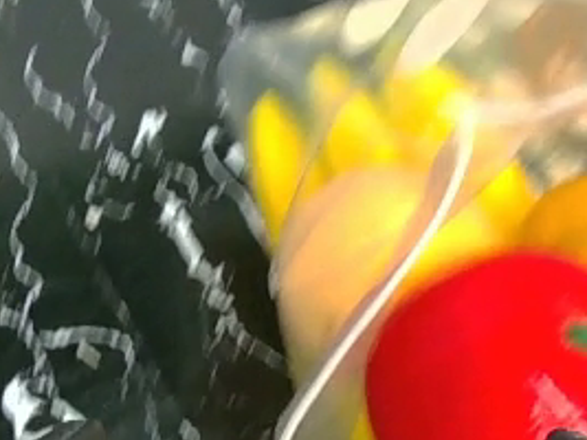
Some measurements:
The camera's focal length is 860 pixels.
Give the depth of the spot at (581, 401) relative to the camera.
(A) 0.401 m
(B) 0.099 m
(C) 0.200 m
(C)
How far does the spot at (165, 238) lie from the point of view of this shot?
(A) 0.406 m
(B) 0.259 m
(A)
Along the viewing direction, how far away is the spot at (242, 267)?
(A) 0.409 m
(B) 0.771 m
(A)
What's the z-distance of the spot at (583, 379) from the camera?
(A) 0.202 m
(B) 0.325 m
(A)
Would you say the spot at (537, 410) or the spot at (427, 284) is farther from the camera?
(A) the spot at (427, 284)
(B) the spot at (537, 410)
(A)
